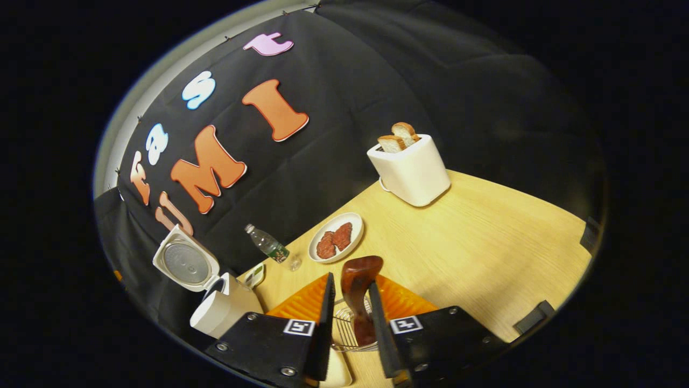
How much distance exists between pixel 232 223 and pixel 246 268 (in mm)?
349

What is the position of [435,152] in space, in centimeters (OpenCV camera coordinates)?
(18.6, -10.5, 31.5)

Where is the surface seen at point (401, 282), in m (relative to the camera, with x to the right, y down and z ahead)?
(0.094, 0.163, 0.249)

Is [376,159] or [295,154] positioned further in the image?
[295,154]

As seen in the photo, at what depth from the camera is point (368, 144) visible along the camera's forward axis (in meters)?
0.657

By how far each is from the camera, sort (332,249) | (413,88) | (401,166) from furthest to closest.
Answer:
(413,88) → (332,249) → (401,166)

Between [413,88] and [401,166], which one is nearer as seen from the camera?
[401,166]

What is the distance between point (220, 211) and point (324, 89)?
2.434 ft

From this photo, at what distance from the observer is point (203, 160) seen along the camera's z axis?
0.536 metres

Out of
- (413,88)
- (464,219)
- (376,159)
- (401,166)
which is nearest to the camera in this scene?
(464,219)

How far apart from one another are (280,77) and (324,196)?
0.607 meters

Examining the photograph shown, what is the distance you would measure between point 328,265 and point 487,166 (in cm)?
73.3

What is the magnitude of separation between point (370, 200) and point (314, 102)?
467mm

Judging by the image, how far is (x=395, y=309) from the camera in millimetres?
83

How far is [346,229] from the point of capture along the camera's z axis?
50.4cm

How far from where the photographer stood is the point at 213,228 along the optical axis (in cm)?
66.5

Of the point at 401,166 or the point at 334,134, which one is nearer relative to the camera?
the point at 401,166

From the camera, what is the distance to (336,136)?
62.4cm

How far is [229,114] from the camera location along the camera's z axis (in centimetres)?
49.9

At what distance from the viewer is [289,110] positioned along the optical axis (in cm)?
55.5

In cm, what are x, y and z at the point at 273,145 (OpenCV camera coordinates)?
(-27.8, -22.5, 59.6)

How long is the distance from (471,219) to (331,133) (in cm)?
56.2

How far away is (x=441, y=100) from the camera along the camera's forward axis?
19.92 inches
